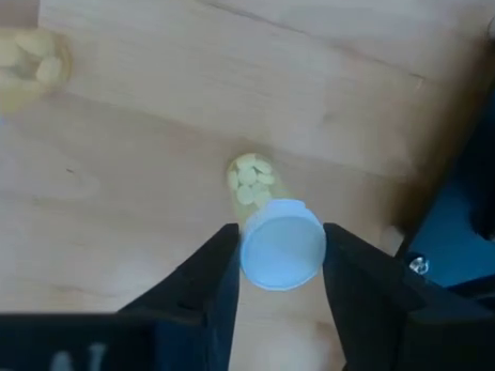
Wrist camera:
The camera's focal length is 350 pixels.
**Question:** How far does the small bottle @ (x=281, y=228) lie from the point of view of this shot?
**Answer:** 0.096 m

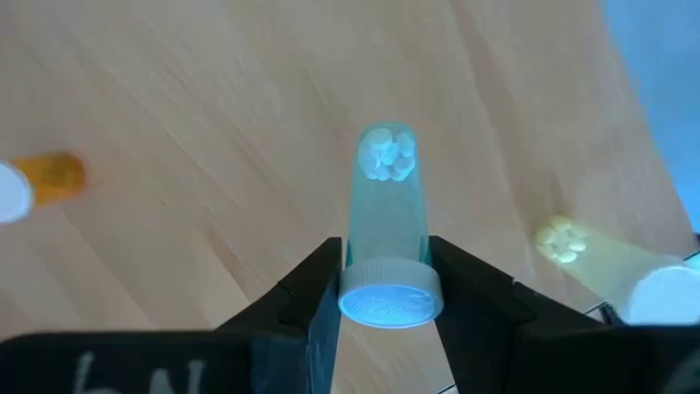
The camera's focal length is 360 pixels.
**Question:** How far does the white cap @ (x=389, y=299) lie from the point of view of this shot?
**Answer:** 0.084 m

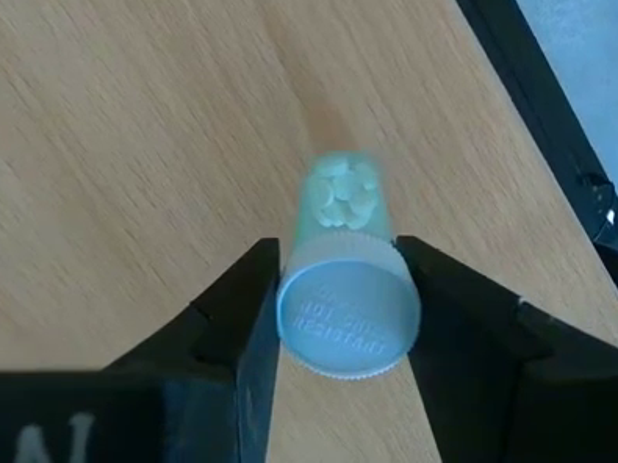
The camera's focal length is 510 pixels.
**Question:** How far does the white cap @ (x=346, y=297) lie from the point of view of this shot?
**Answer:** 0.086 m

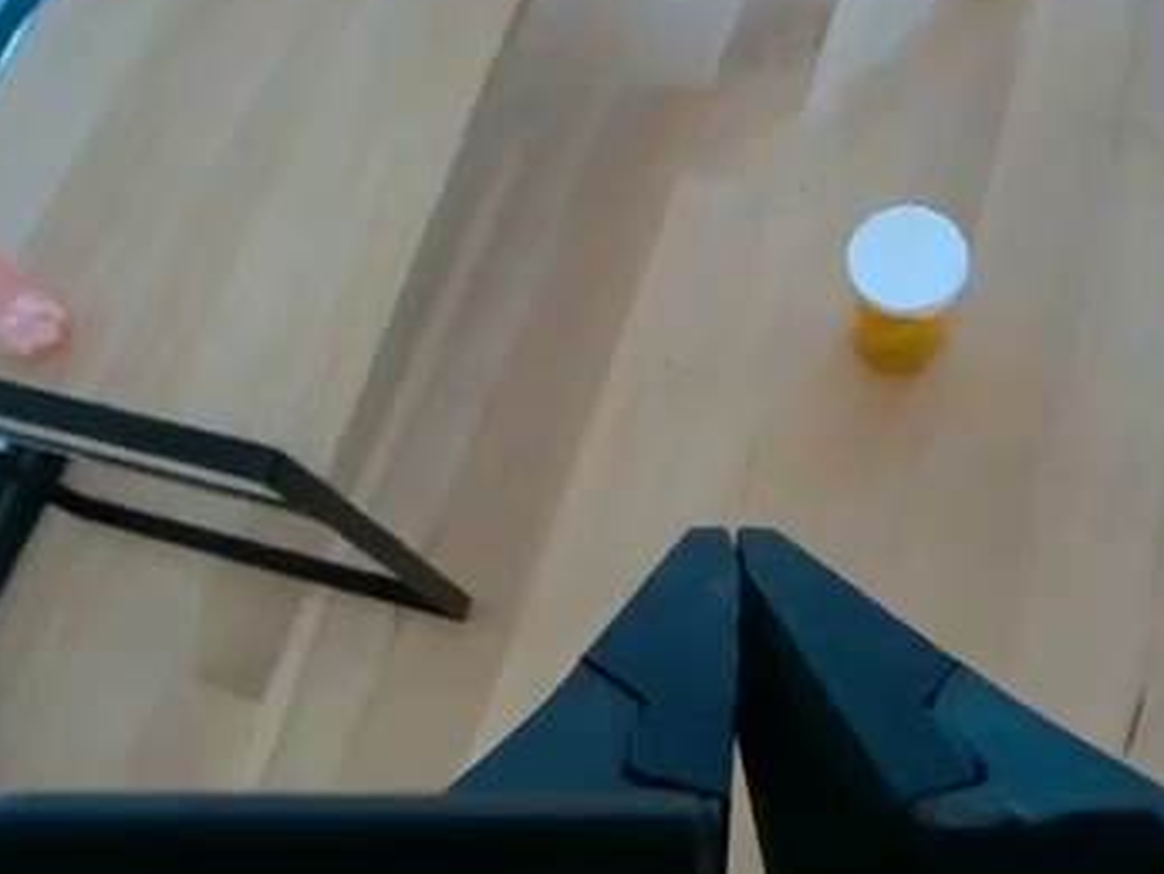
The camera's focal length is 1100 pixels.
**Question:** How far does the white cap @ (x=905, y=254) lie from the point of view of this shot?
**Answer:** 0.417 m

